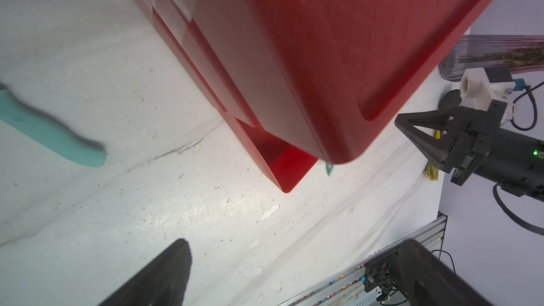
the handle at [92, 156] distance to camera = 7.9 inches
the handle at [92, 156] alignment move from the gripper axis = left by 7.6 inches, then down by 0.9 inches
